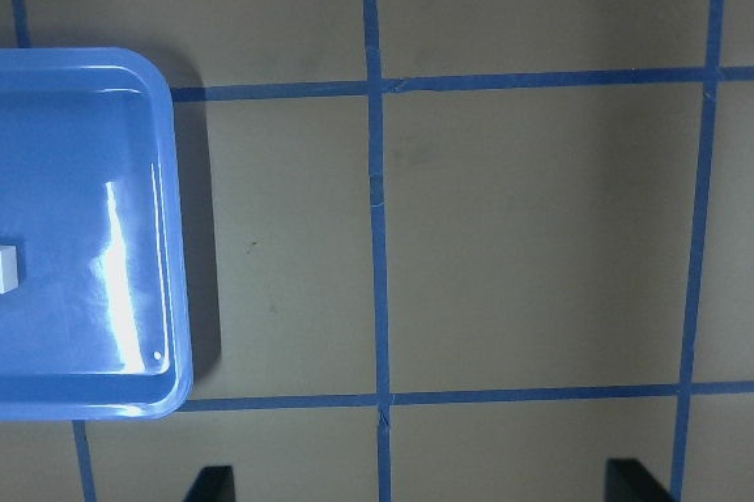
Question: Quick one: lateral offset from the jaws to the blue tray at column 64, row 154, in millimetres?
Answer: left 235 mm

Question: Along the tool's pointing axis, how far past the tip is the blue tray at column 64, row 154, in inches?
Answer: about 11.5 in

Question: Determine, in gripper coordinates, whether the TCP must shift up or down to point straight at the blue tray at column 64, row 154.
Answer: up

